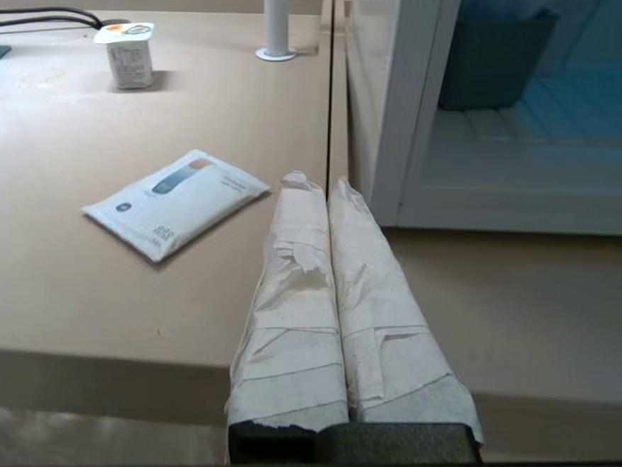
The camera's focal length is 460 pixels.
### Could you estimate how far pixel (488, 247) is from the camera?
Roughly 353 millimeters.

### Which is farther away in this picture, pixel (369, 68) or pixel (17, 369)?
Pixel (369, 68).

### What distance separates pixel (55, 308) from the camera?
Roughly 293 millimeters.

### Based on this photo, what's the distance between pixel (290, 47) and pixel (488, 247)?
Roughly 443 millimeters.

### What depth does the camera see pixel (553, 344) at?
Roughly 293 millimeters.

### Is pixel (141, 119) nearer the camera than pixel (290, 47), or is it the reverse?
Pixel (141, 119).

### Next, the distance between pixel (553, 344) and pixel (17, 369).
Roughly 341 millimeters.

